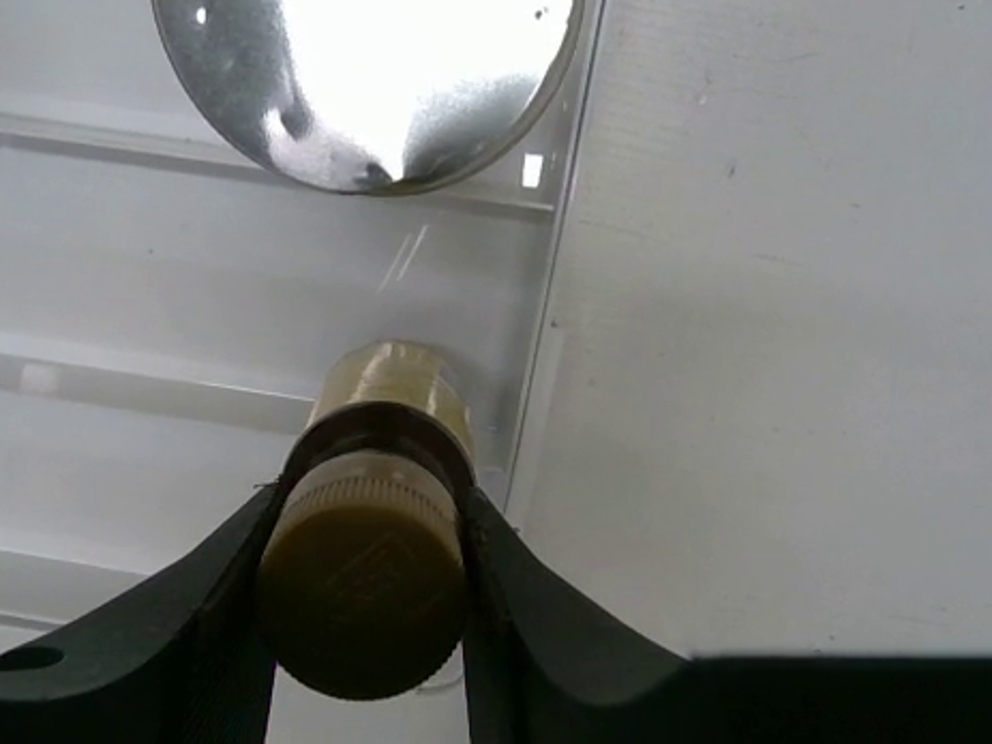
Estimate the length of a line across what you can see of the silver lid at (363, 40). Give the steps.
True size ≈ 5.5 cm
Opposite edges: (163, 40), (575, 40)
Size in the image = 575 - 163 = 412 px
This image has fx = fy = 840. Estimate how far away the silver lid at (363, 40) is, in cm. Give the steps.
Depth = focal length × true size / size in the image = 840 × 5.5 / 412 = 11.2 cm
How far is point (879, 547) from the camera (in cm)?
30.6
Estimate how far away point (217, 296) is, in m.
0.280
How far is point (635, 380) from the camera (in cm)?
28.8
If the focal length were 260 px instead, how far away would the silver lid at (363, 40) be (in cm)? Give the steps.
Depth = focal length × true size / size in the image = 260 × 5.5 / 412 = 3.5 cm
